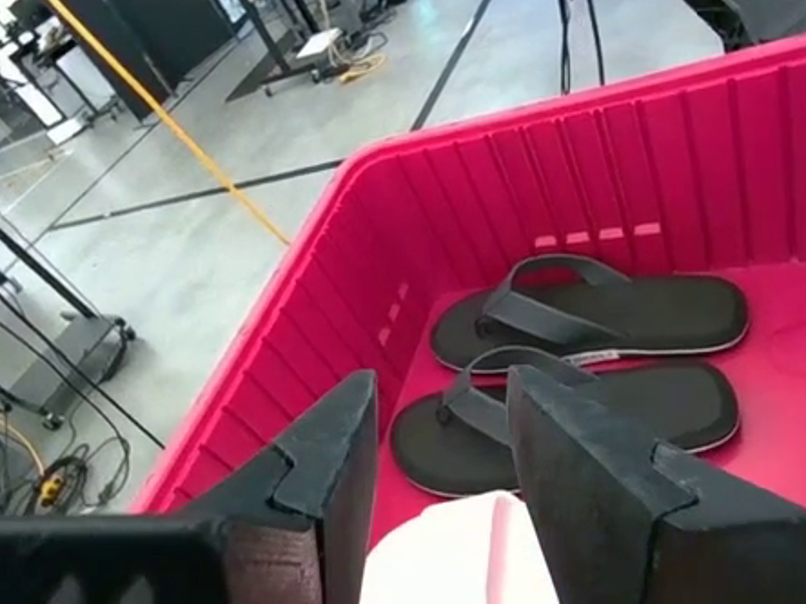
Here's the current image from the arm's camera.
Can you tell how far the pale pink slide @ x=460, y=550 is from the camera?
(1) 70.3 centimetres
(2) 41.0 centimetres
2
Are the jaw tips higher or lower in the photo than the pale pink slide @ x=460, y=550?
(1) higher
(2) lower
1
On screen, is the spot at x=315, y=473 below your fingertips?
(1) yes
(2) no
1
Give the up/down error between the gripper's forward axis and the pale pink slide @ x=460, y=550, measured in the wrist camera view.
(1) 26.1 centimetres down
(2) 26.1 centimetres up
1
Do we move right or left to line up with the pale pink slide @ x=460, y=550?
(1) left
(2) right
2
